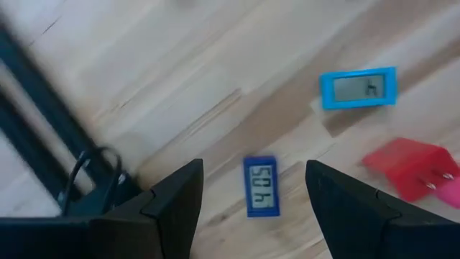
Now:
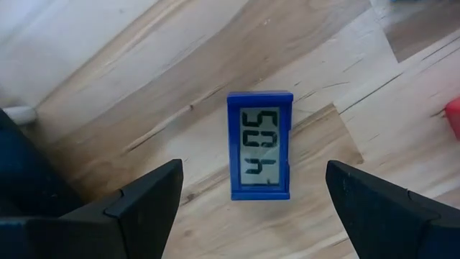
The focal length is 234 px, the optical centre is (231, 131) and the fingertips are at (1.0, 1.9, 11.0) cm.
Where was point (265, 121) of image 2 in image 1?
[264, 173]
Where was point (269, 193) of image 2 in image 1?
[268, 212]
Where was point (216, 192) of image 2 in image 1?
[238, 213]
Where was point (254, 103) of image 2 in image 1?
[258, 163]
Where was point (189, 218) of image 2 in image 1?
[223, 230]
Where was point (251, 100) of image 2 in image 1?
[256, 161]
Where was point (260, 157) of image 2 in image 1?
[262, 192]
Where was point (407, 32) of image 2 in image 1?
[334, 122]
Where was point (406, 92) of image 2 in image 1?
[340, 153]
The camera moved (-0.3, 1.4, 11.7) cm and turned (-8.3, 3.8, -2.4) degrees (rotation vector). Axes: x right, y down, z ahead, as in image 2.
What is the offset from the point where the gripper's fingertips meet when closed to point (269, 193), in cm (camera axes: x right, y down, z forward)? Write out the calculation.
Match in image 1: (268, 212)
Lens distortion: small
With the camera's turn undone = (268, 212) rotated by (8.3, -3.8, 2.4) degrees = (249, 176)
Shift in x = 249 - 269 = -20 px
Pixels from centre = 249 - 231 = 18 px
Depth = (focal length * move right - pixels from centre * move ahead) / shift = (234 * (-0.3) - 18 * 11.7) / (-20) = (-70.2 - 210.6) / (-20) = -280.8 / (-20) = 14.0 cm
Right of the camera = (x - centre x) * depth / focal length = (269 - 231) * 14.0 / 234 = 2.3 cm
Down from the camera = (y - centre y) * depth / focal length = (193 - 131) * 14.0 / 234 = 3.7 cm
From the fingertips = (right, down, depth) - fingertips = (2.3, 3.7, 14.0) - (1.0, 1.9, 11.0) = (1.3, 1.8, 3.0) cm
Is that point where the fingertips would close? no
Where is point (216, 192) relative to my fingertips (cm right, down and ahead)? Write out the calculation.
Match in image 1: (238, 213)
Lens distortion: small, but the shift is too small to rely on once the turn is undone
Depth by eye: about 15.2 cm
Right of the camera = (x - centre x) * depth / focal length = (216 - 231) * 15.2 / 234 = -1.0 cm
Down from the camera = (y - centre y) * depth / focal length = (192 - 131) * 15.2 / 234 = 4.0 cm
From the fingertips = (right, down, depth) - fingertips = (-1.0, 4.0, 15.2) - (1.0, 1.9, 11.0) = (-2.0, 2.1, 4.2) cm
Is that point where the fingertips would close? no
